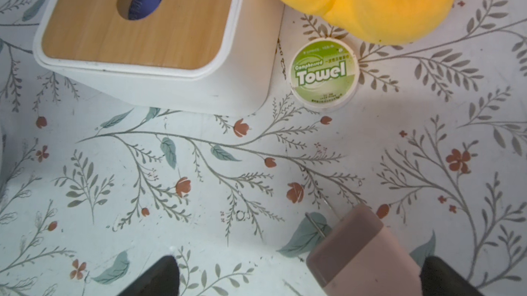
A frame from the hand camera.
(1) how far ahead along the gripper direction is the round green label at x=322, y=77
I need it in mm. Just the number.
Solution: 96
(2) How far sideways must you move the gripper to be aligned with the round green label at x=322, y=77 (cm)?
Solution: right 1.3
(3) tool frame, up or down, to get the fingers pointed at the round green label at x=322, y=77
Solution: up
